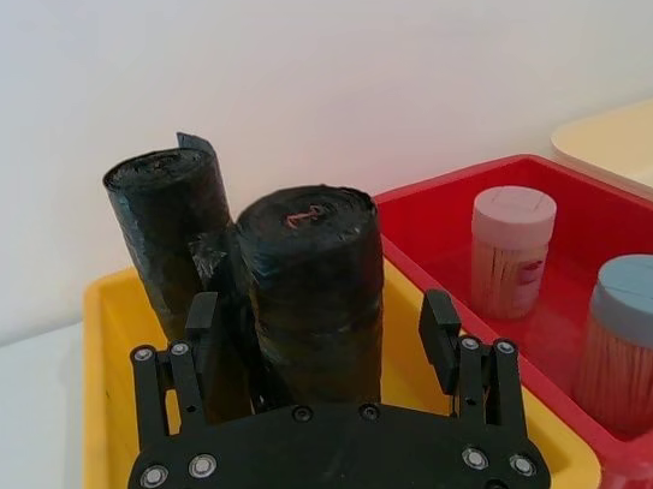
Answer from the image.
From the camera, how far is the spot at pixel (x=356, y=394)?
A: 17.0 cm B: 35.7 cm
A

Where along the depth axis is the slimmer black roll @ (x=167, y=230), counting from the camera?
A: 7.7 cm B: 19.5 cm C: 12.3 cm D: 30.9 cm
B

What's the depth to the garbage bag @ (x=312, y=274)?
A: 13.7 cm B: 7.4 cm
A

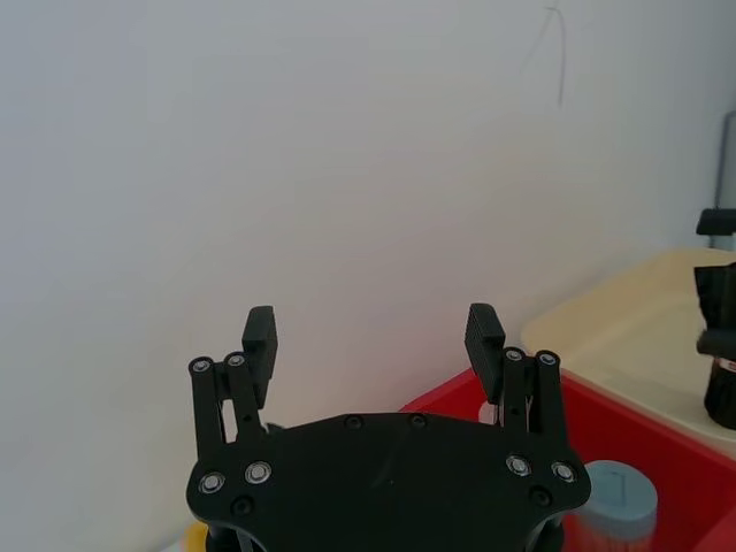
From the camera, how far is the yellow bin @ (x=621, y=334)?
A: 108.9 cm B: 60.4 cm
B

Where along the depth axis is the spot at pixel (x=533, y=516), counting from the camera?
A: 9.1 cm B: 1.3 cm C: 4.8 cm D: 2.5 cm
A

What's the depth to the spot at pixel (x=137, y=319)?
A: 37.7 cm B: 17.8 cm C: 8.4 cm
A

